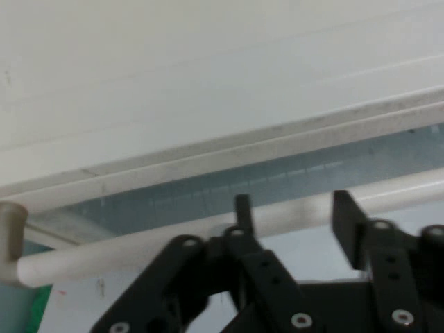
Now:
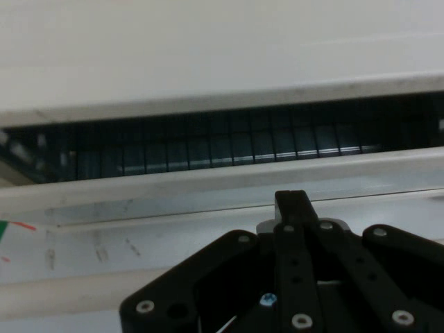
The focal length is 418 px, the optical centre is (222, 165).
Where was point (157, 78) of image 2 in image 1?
[168, 137]
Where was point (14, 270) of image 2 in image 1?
[68, 305]
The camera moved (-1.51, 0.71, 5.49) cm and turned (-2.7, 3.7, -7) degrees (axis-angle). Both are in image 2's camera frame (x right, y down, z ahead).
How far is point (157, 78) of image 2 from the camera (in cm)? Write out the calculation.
In image 1: (168, 137)
Lens distortion: small
Corrected for the turn = (168, 137) rotated by (2.7, -3.7, 7) degrees = (145, 109)
Parallax in y = 109 - 78 = 31 px
Pixels from centre = 109 - 165 = -56 px
Depth = (focal length * move down - pixels from centre * move ahead) / parallax = (418 * 0.71 - (-56) * 5.49) / 31 = (296.78 - (-307.44)) / 31 = 604.22 / 31 = 19.5 cm
